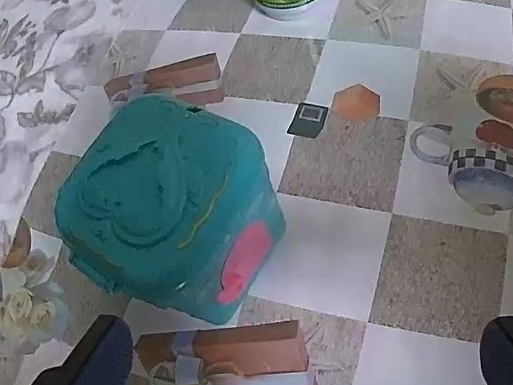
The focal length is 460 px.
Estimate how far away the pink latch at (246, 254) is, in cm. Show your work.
True span ≈ 4.2 cm
Opposite edges: (218, 302), (264, 225)
Span in pixels = sqrt((264 - 218)^2 + (302 - 225)^2) = 90 px
Distance = focal length * true span / span in pixels = 460 * 4.2 / 90 = 21.5 cm
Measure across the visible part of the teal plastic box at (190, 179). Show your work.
True span ≈ 8.0 cm
Opposite edges: (123, 292), (227, 119)
Span in pixels = sqrt((227 - 123)^2 + (292 - 119)^2) = 202 px
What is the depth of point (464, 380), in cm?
20.1
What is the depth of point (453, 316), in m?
0.217
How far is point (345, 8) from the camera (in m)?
0.325
